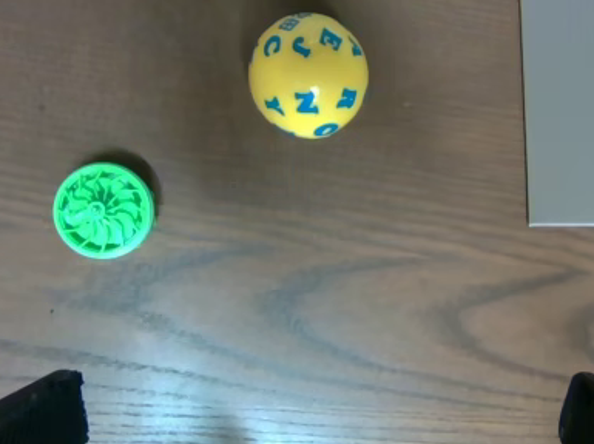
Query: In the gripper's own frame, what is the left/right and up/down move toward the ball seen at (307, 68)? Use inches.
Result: 0.2 left, then 1.3 up
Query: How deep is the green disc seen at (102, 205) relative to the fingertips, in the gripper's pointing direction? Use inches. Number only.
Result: 6.8
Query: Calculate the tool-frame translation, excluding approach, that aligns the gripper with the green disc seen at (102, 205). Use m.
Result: 0.113 left, then 0.036 down
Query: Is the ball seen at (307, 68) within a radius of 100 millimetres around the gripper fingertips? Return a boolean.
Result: false
